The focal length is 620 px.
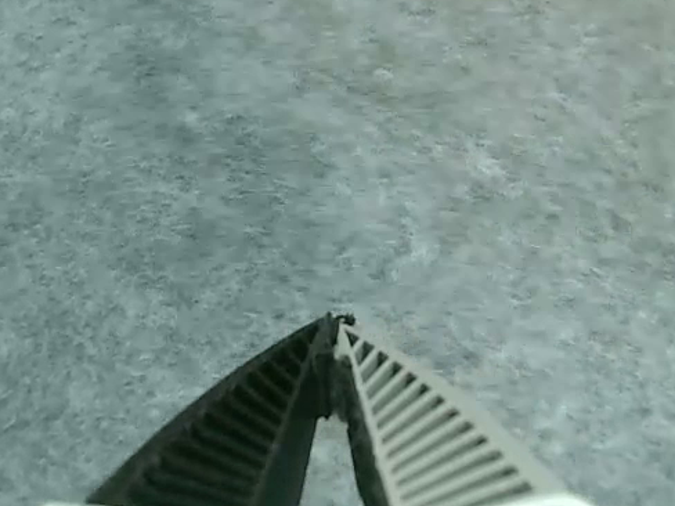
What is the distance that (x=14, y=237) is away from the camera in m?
0.186

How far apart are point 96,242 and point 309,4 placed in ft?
0.317

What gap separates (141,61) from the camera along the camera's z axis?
19.4cm

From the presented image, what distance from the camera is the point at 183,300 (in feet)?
0.586

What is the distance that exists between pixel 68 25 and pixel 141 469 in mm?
161

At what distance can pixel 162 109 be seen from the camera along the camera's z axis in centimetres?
19.0

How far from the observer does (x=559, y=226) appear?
0.575ft

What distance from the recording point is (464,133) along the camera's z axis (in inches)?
7.17

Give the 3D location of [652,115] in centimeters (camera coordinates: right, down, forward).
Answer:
(9.2, -4.0, 18.0)

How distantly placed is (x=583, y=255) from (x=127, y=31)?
15.3cm

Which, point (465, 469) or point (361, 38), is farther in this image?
point (361, 38)

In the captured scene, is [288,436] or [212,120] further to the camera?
[212,120]

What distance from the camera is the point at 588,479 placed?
162 millimetres

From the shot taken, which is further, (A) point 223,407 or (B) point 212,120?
(B) point 212,120

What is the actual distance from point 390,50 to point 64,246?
0.113 metres

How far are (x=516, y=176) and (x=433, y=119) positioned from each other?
29 millimetres

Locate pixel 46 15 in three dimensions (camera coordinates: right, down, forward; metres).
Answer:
(-0.092, -0.075, 0.199)

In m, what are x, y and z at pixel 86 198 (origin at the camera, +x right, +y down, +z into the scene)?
(-0.074, -0.016, 0.186)

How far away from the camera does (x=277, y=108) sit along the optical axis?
0.616 feet

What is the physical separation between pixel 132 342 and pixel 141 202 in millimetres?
41

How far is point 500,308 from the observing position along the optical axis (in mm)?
172
